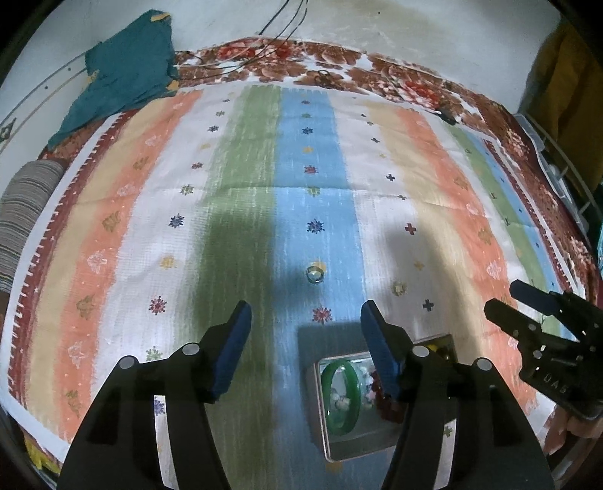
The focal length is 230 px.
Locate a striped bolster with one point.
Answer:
(22, 215)

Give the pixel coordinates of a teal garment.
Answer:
(124, 71)

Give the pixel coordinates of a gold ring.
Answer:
(398, 289)

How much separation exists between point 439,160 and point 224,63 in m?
0.71

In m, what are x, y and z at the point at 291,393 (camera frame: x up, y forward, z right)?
(-0.142, 0.196, -0.014)

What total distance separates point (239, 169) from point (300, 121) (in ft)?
0.61

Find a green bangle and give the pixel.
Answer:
(335, 399)

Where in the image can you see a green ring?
(314,274)

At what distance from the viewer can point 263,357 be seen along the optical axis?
212 mm

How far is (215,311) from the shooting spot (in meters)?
0.23

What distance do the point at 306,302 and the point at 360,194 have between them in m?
0.18

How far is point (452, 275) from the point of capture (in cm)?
29.2

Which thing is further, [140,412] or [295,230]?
[295,230]

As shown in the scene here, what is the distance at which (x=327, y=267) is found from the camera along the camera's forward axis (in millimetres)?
276

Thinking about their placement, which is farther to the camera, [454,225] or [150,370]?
[454,225]

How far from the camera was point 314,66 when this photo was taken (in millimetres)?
589

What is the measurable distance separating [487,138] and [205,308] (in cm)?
102.5

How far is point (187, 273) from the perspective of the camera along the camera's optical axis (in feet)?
0.80

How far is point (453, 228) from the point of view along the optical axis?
336 millimetres

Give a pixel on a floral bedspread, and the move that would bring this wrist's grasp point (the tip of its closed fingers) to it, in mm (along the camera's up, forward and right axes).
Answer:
(407, 78), offset (653, 485, 371)

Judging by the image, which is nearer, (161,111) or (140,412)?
(140,412)

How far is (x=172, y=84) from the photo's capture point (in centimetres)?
48.3

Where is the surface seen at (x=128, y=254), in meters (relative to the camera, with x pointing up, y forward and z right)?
(-0.008, 0.242, -0.234)
